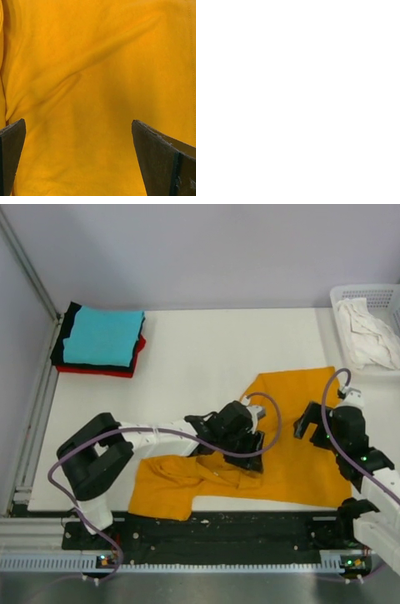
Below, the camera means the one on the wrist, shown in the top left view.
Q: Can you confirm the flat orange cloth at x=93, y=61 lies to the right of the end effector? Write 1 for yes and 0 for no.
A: 1
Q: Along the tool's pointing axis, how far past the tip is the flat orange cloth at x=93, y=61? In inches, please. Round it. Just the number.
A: 4
